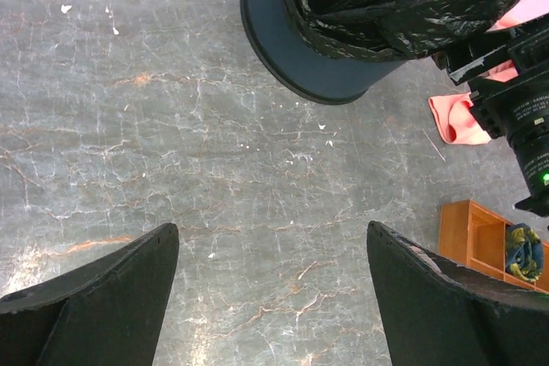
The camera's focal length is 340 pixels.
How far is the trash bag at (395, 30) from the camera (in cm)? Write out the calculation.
True span ~ 17.1 cm
Endpoints: (296, 30), (485, 30)
Span in the image = 485 - 296 = 189 px
Depth = focal length * true span / span in the image = 340 * 17.1 / 189 = 30.8 cm
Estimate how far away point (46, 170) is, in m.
0.300
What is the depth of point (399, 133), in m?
0.530
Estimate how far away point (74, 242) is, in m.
0.299
